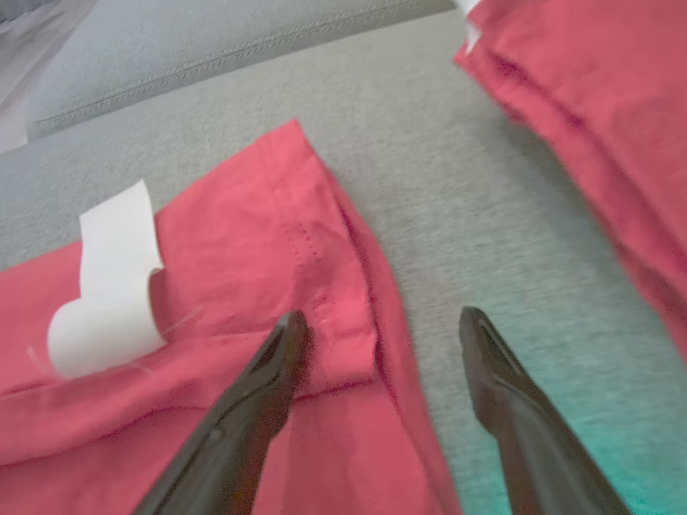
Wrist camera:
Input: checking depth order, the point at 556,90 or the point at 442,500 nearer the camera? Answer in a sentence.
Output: Checking the point at 556,90 against the point at 442,500, the one with less depth is the point at 442,500.
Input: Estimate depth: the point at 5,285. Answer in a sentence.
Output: Relative to the camera, the point at 5,285 sits at a depth of 5.3 inches.
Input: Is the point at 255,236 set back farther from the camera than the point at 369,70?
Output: No
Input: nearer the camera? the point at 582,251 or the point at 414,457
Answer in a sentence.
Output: From the camera's viewpoint, the closer of the point at 582,251 and the point at 414,457 is the point at 414,457.
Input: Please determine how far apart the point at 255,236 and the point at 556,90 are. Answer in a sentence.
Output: A straight line from the point at 255,236 to the point at 556,90 would be 3.7 inches long.
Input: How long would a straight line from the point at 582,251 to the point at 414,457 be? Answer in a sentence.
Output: The point at 414,457 lies at a distance from the point at 582,251 of about 3.0 inches.
